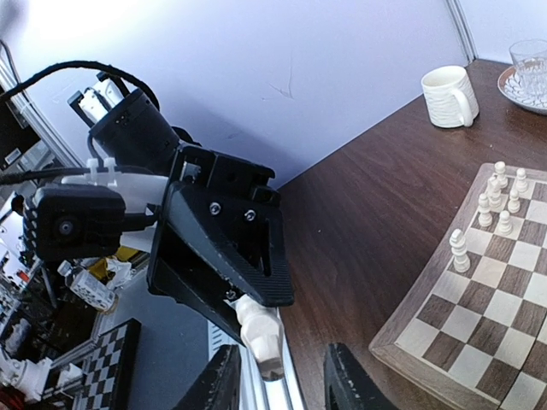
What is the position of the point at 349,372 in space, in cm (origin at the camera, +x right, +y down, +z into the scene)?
(2.0, 4.7, 7.0)

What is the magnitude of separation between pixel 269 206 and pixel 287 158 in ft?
1.688

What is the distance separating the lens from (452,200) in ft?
1.142

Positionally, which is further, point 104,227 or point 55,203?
point 104,227

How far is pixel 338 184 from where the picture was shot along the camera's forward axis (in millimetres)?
528

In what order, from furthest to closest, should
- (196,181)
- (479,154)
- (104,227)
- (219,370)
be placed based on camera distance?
(479,154) → (196,181) → (104,227) → (219,370)

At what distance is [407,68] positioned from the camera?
621 millimetres

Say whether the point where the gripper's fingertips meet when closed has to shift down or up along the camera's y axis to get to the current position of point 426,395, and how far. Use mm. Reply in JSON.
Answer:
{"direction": "down", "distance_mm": 123}

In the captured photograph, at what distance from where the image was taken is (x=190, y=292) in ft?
0.433

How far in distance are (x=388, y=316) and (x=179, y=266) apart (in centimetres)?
24.4

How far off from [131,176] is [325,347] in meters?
0.276

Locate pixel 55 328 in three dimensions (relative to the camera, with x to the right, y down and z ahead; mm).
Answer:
(-2421, 1371, 2313)

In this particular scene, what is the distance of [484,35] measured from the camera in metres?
0.524

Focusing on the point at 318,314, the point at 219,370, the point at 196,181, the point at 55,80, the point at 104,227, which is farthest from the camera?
the point at 55,80

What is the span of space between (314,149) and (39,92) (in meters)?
0.676

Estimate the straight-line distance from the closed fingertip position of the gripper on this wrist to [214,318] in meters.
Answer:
0.041

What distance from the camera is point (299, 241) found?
1.557 feet

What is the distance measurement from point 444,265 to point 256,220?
0.224 meters

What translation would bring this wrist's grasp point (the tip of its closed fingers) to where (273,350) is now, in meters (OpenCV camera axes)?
(-0.003, -0.003, 0.001)

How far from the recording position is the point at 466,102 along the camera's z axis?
1.241ft

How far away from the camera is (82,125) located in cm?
53.7

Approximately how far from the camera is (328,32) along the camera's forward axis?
555 mm

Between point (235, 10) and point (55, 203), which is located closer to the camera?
point (55, 203)

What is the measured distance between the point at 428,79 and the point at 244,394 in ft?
1.943

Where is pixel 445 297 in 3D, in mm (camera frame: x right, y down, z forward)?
(165, 93, 242)

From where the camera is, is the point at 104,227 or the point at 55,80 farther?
the point at 55,80

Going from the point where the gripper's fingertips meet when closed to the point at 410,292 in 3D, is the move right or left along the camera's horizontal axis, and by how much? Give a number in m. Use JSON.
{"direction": "right", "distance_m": 0.137}
